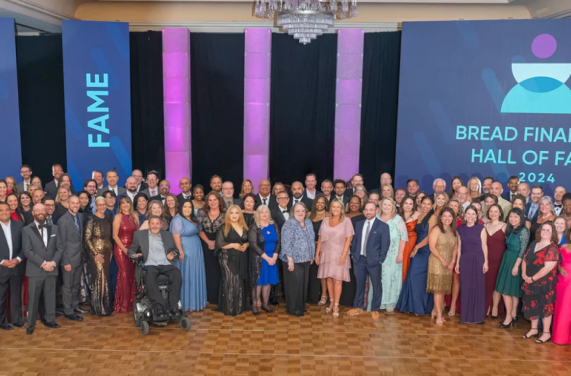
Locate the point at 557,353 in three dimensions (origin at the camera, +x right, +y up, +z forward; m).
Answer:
(2.78, -1.69, 5.51)

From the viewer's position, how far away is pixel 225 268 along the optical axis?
6207mm

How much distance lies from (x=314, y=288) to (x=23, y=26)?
24.9 feet

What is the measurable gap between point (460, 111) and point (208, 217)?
5.02 metres

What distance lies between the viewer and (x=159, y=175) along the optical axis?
33.6 ft

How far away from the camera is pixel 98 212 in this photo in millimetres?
6141

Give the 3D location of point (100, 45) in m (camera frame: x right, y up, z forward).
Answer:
(-3.19, 2.47, 9.33)

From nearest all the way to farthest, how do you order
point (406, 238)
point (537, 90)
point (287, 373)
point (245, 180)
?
1. point (287, 373)
2. point (406, 238)
3. point (245, 180)
4. point (537, 90)

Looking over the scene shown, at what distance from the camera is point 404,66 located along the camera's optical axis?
922 centimetres

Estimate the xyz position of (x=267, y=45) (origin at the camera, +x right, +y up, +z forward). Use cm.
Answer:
(-33, 257, 977)

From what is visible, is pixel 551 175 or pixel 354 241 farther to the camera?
pixel 551 175

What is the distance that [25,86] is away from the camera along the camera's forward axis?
406 inches

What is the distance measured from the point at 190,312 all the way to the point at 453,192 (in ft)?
12.6

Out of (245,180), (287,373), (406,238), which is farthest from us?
(245,180)

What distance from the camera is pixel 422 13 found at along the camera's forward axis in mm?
10367

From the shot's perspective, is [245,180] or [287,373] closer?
[287,373]

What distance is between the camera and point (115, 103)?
9422 millimetres

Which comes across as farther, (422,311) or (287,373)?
(422,311)

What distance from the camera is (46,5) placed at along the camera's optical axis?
9.13 meters

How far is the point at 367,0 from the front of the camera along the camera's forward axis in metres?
9.65

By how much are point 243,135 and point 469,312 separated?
18.4 feet

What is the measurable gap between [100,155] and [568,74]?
26.0 feet

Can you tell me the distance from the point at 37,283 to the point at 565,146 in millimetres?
8037
